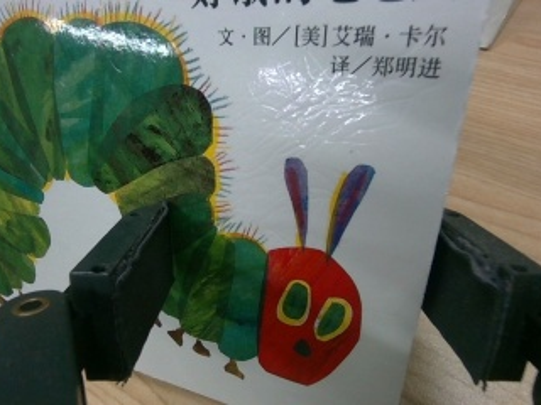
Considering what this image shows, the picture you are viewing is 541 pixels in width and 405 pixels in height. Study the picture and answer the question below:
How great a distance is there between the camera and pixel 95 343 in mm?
60

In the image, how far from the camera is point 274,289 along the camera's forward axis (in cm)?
8.3

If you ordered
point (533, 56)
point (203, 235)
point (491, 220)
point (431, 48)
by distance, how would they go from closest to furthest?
point (431, 48) → point (203, 235) → point (491, 220) → point (533, 56)

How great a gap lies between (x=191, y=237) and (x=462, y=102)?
6.1 cm

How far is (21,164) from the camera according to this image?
0.099 m

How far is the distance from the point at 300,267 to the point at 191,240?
2.6cm

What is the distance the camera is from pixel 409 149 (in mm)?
66

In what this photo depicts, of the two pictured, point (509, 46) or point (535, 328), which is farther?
point (509, 46)

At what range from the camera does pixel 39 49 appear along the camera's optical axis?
86mm

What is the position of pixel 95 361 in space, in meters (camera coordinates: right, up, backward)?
(-0.029, -0.027, -0.060)

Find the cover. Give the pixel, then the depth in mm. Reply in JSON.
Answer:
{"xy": [239, 102], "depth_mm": 73}

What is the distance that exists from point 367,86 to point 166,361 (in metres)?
0.086

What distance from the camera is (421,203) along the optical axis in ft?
0.227

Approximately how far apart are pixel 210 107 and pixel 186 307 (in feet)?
0.160

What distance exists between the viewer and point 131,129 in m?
0.083

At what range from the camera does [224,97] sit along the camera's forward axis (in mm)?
74

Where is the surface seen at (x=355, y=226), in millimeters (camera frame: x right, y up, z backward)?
(17, -5, -74)

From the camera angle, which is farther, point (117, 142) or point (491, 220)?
point (491, 220)
